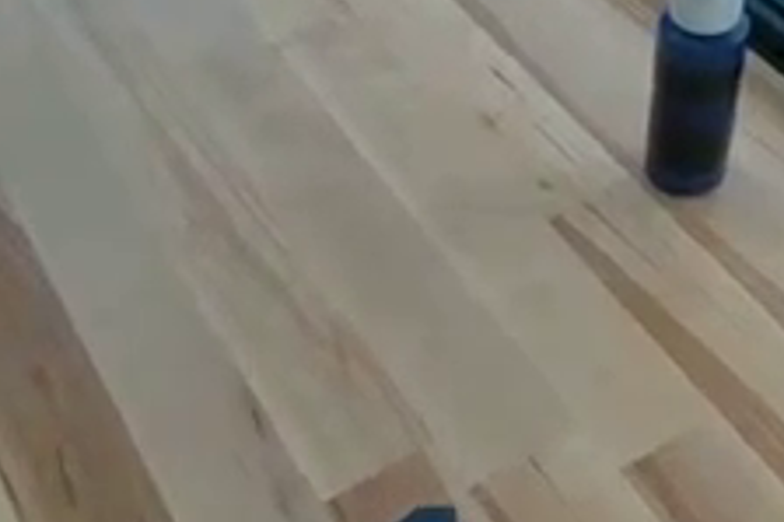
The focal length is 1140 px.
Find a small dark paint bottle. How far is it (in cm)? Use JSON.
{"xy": [708, 29], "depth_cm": 40.7}
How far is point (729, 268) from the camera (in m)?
0.444
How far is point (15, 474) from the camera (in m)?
0.383
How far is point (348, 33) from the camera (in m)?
0.533
